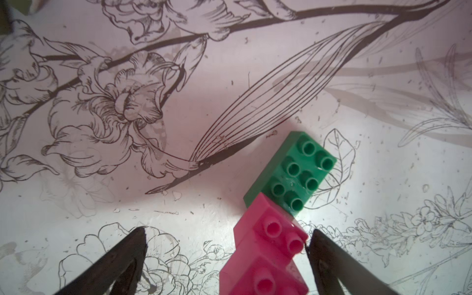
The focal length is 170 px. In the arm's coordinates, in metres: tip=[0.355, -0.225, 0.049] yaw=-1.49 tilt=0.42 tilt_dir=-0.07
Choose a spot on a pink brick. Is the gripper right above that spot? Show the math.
Pink brick: pixel (266, 219)
Spot straight below the gripper: (225, 209)
Error right in the picture ≈ 0.021 m
Error up in the picture ≈ 0.011 m, ignoring height (the point only appears below the landing spot because of the viewpoint)
Picture right, in the arm's axes = (cos(yaw), sin(yaw)) = (cos(-1.49), sin(-1.49)) = (0.081, -0.997)
Picture up, in the arm's axes = (-sin(yaw), cos(yaw)) = (0.997, 0.081)
Move = error right × picture right + error up × picture up = 0.021 × (0.081, -0.997) + 0.011 × (0.997, 0.081) = (0.013, -0.020) m
Target = tip + move = (0.355, -0.225) + (0.013, -0.020) = (0.368, -0.245) m
Distance to move = √(0.013² + (-0.020)²) = 0.024 m
Lined up (within 0.02 m)? 0.024 ≥ 0.02, so no
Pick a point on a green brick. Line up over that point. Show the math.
Green brick: pixel (295, 171)
Spot straight below the gripper: (225, 209)
Error right in the picture ≈ 0.046 m
Error up in the picture ≈ 0.032 m
Picture right, in the arm's axes = (cos(yaw), sin(yaw)) = (cos(-1.49), sin(-1.49)) = (0.081, -0.997)
Picture up, in the arm's axes = (-sin(yaw), cos(yaw)) = (0.997, 0.081)
Move = error right × picture right + error up × picture up = 0.046 × (0.081, -0.997) + 0.032 × (0.997, 0.081) = (0.036, -0.043) m
Target = tip + move = (0.355, -0.225) + (0.036, -0.043) = (0.391, -0.268) m
Distance to move = √(0.036² + (-0.043)²) = 0.056 m
Lined up before moving (within 0.02 m)? 0.056 ≥ 0.02, so no
